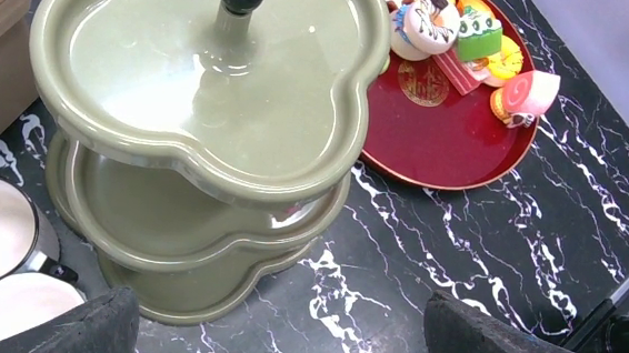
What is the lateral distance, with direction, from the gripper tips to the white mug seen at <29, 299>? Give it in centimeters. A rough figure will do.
18 centimeters to the left
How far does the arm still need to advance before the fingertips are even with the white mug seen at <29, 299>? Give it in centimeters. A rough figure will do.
10 centimeters
